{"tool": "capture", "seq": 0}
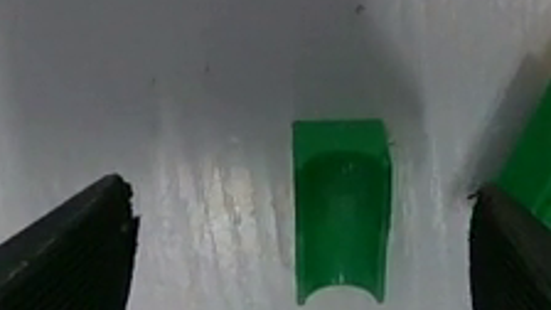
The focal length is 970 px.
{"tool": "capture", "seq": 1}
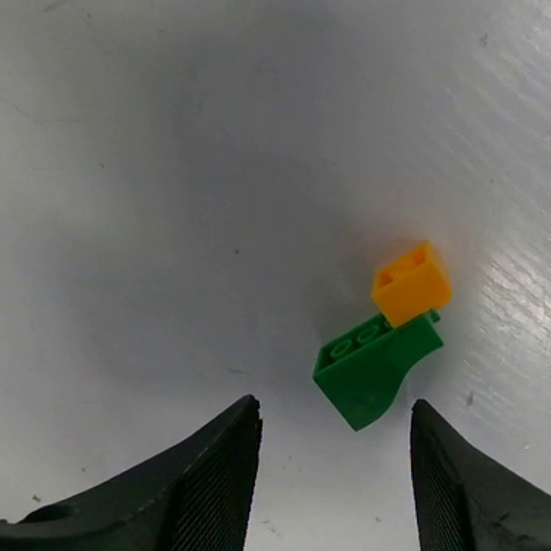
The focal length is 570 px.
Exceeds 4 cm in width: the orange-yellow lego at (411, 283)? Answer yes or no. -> no
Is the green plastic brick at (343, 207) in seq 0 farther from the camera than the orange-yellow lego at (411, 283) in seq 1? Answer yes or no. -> yes
